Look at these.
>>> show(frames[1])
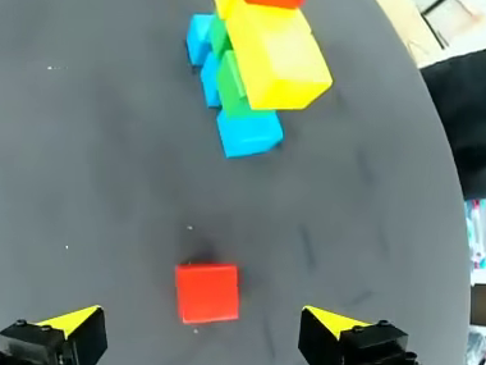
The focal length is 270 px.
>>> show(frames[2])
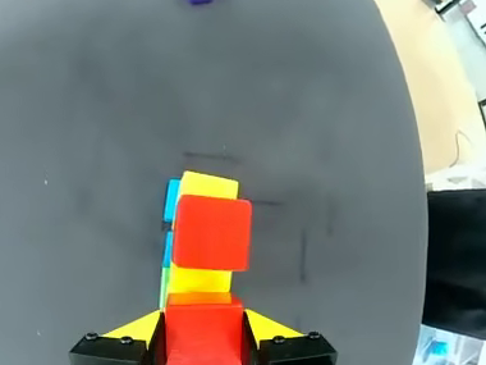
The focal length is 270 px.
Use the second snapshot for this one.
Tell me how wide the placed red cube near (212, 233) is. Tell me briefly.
3.2 cm, roughly.
